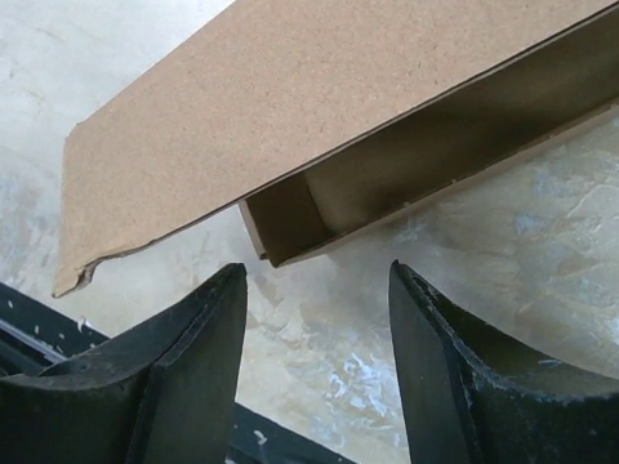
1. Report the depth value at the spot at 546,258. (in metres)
0.191 m, roughly.
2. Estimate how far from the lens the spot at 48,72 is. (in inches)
13.9 in from the camera.
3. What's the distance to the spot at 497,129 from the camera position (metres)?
The depth is 0.193 m.
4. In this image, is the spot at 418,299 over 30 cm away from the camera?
no
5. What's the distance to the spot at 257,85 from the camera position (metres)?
It's roughly 0.105 m from the lens.
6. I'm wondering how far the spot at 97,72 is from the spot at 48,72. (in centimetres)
That's roughly 5.5 cm.
